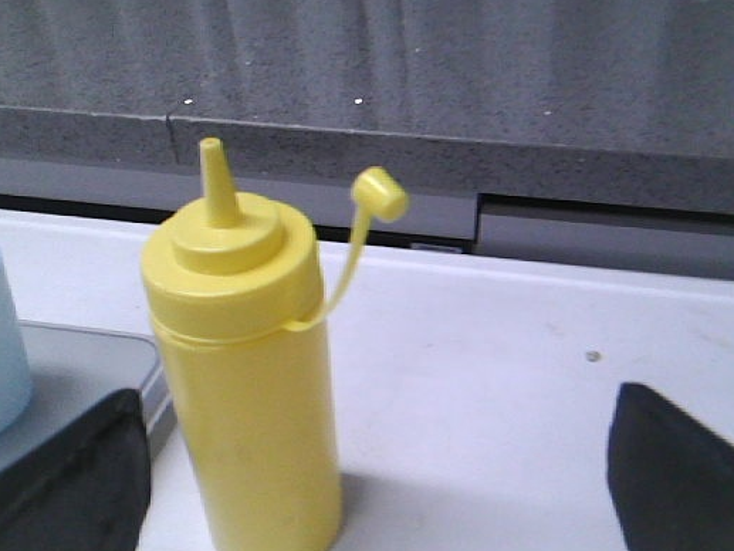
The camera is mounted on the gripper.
Ranking the spot at pixel (648, 541) and the spot at pixel (337, 229) by depth, the farther comes out as the spot at pixel (337, 229).
The spot at pixel (635, 33) and the spot at pixel (581, 375) are 352 millimeters apart.
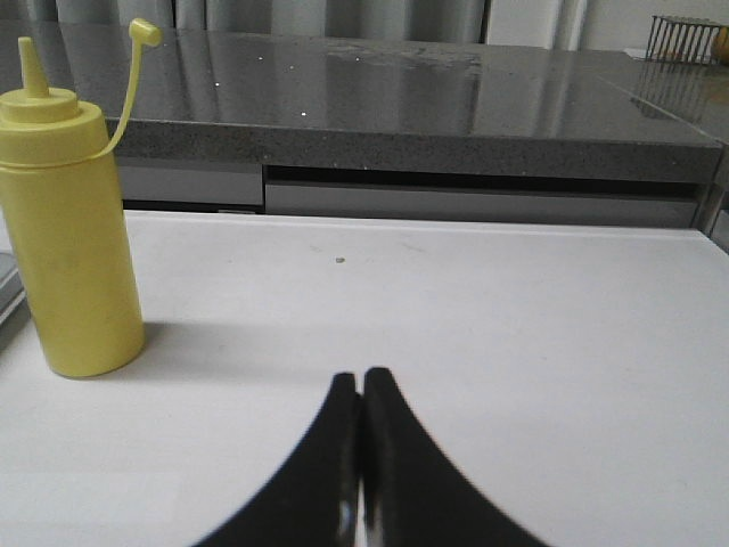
Ranking the spot at pixel (512, 184) and the spot at pixel (82, 235) by depth, the farther comes out as the spot at pixel (512, 184).
The spot at pixel (82, 235) and the spot at pixel (666, 343) are 404 millimeters apart.
